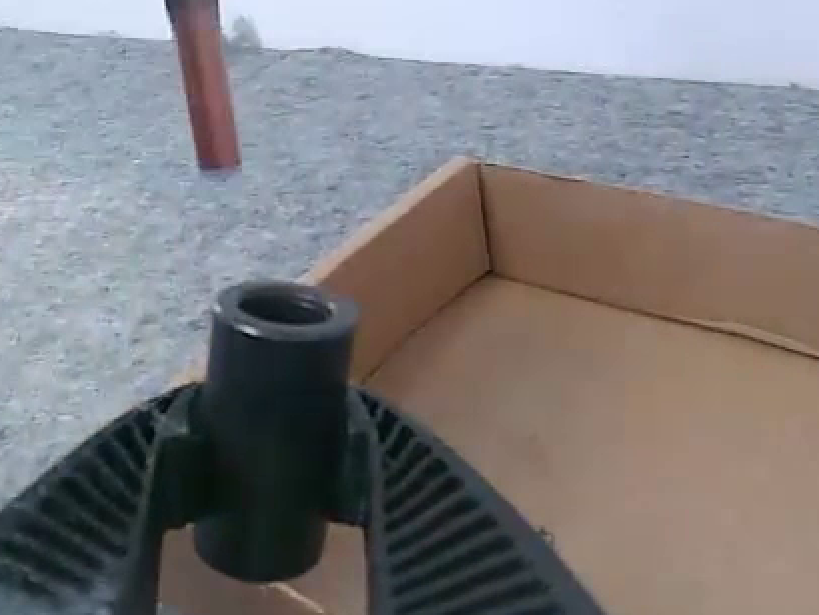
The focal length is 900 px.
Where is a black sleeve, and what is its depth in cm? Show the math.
Location: (272, 432)
Endpoints: (256, 582), (286, 282)
Size in the image = √((286 - 256)² + (582 - 282)²) = 301 px
Actual size ≈ 3.8 cm
Depth = focal length × actual size / size in the image = 900 × 3.8 / 301 = 11.4 cm
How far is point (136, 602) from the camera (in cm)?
8.7
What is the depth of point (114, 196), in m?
0.370
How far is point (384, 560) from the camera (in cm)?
8.9
